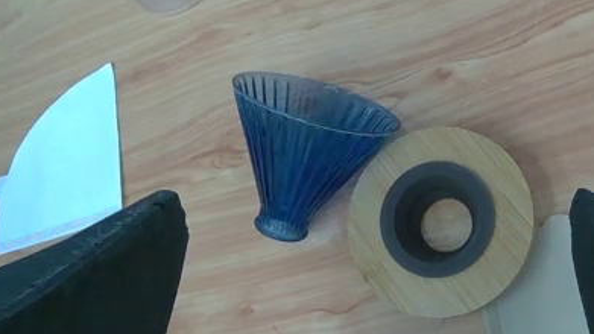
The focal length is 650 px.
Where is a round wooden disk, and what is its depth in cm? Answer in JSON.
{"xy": [426, 296], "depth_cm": 32.9}
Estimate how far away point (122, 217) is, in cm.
12.1
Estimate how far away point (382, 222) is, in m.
0.348
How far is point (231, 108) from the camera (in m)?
0.432
